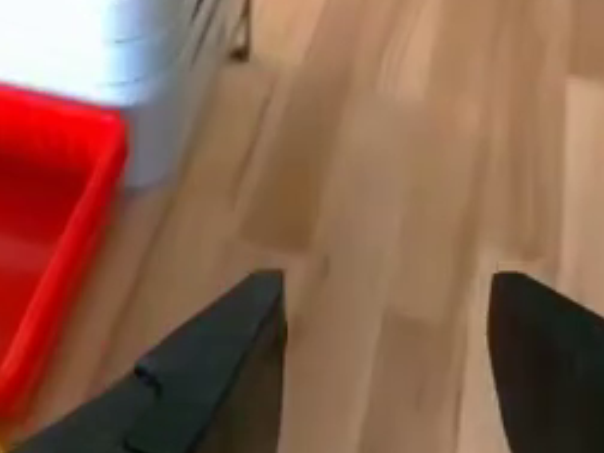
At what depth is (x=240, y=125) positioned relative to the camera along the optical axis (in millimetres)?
446

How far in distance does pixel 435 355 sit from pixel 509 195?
0.110m

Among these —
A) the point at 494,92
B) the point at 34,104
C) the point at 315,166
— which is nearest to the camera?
the point at 34,104

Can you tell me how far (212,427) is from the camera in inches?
2.54

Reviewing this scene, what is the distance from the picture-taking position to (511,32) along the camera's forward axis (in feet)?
1.663

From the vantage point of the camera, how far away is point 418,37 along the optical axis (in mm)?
497

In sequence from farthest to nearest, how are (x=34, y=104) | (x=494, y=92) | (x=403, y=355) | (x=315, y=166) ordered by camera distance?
(x=494, y=92) → (x=315, y=166) → (x=403, y=355) → (x=34, y=104)

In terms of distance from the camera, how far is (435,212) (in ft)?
1.391

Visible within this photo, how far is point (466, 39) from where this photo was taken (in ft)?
1.637

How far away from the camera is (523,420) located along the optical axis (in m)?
0.093

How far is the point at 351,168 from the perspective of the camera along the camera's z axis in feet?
1.430

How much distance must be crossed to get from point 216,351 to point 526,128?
0.415m

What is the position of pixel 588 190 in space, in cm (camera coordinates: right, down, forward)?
(16.5, -2.1, 44.0)

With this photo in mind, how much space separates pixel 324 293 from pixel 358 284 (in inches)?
0.71

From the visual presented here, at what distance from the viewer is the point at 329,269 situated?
0.401m

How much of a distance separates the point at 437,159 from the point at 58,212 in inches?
8.19

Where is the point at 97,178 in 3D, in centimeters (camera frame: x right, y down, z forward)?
(-7.7, -1.8, 29.6)

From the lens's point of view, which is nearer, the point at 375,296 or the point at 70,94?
the point at 70,94

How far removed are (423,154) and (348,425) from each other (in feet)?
0.541

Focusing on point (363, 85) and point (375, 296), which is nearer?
point (375, 296)

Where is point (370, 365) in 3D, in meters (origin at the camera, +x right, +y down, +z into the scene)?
(0.033, 0.066, 0.374)

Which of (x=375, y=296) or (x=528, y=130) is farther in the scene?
(x=528, y=130)

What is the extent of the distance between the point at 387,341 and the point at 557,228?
12.1 cm
